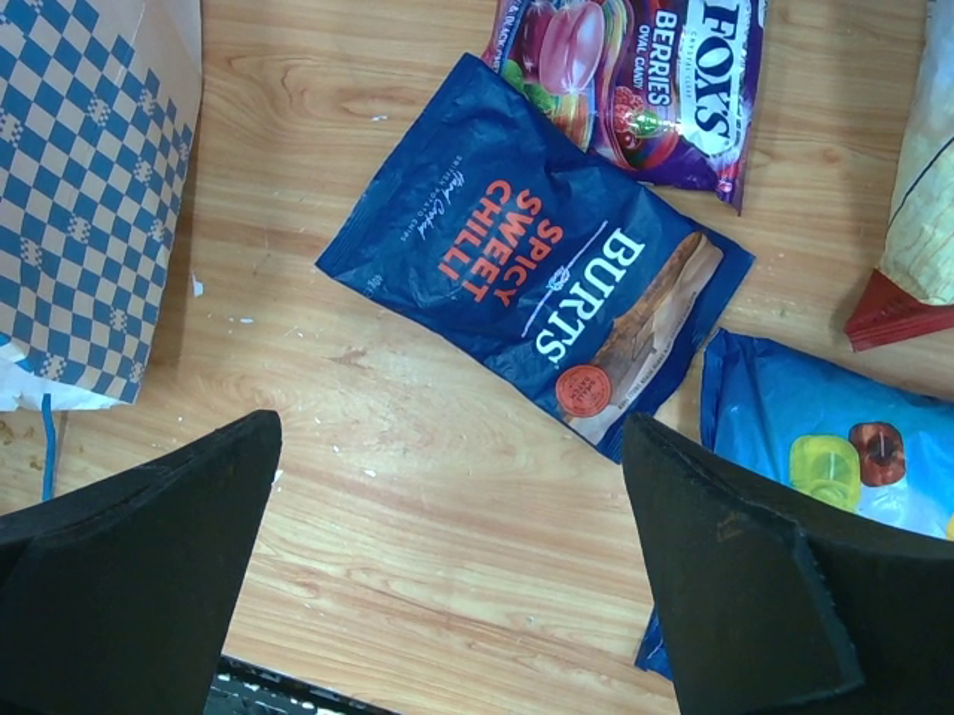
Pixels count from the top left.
Relative to the gripper's fingertips, what are the x, y and z of the glossy blue packet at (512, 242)? Camera axes x forward, y right, z up; units millimeters.

(143, 26, 76)

